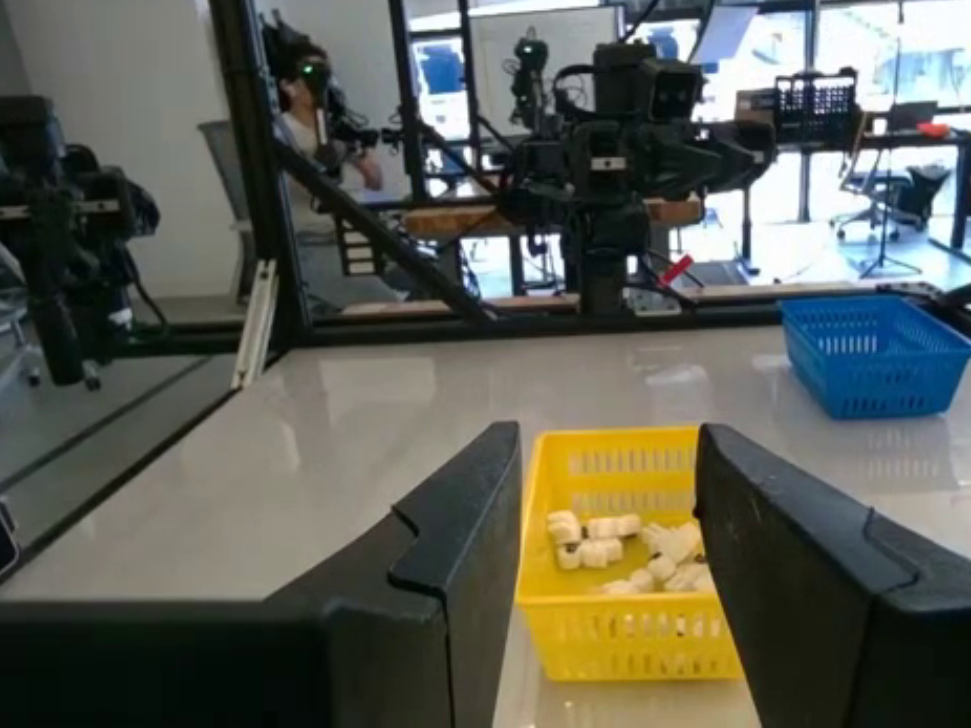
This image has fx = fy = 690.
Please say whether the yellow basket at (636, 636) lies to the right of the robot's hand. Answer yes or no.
yes
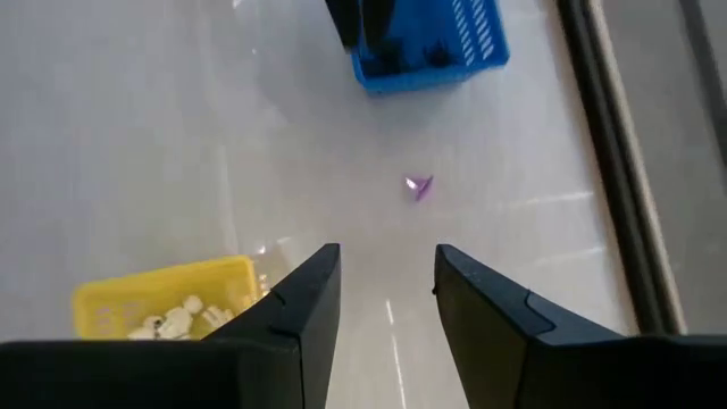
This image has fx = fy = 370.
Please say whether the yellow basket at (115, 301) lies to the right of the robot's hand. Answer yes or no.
no
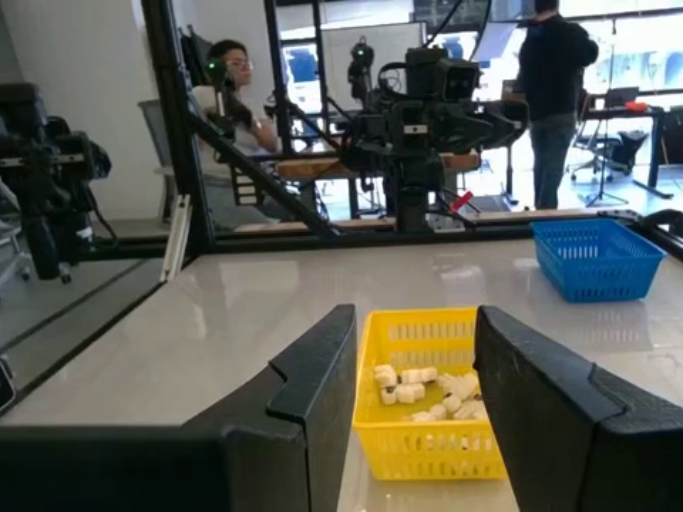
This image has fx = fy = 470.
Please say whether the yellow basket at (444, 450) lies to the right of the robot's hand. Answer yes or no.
yes
